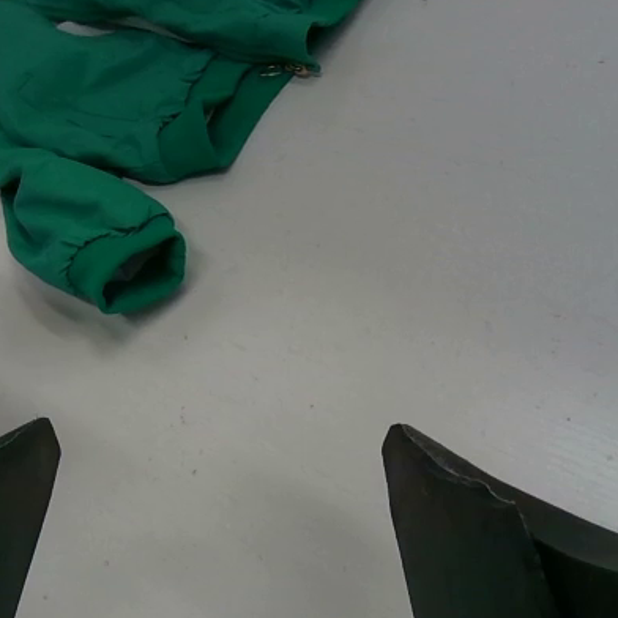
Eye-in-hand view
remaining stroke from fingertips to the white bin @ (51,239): no white bin in view
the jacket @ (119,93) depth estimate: 0.50 m
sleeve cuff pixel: (126,273)
